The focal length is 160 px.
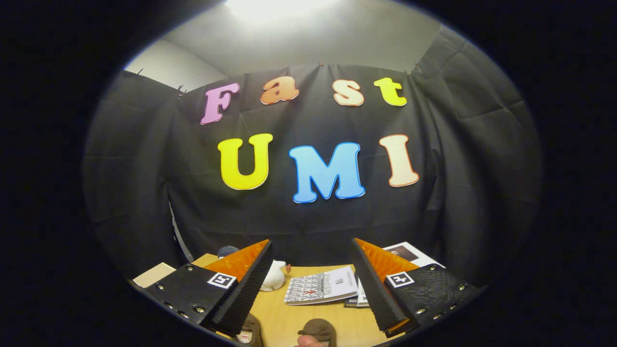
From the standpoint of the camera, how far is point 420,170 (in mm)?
787

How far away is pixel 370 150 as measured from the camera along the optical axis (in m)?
0.796

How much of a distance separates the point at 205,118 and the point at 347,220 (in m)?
1.159

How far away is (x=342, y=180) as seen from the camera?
788mm

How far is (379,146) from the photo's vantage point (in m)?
0.797

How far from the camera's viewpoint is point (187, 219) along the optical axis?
2.538ft

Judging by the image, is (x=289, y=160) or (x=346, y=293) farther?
(x=289, y=160)

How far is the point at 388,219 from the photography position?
30.55 inches

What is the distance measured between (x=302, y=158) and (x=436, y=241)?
1.047m

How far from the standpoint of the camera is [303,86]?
0.816 metres

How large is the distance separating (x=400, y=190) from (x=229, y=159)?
3.190 ft

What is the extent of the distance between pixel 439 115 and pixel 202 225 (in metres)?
1.691

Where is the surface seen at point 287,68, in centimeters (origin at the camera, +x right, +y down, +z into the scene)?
(-18.3, -88.6, 82.6)

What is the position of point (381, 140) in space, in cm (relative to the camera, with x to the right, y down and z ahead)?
(37.2, -24.6, 79.6)

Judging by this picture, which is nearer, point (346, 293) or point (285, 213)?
point (346, 293)

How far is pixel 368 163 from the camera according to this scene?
2.593 feet

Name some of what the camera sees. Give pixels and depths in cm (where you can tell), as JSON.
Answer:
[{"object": "light wooden tabletop", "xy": [279, 320]}, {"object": "small white soft toy", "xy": [274, 277], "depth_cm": 48.8}, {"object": "patterned grey-and-white cover", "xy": [323, 285]}]
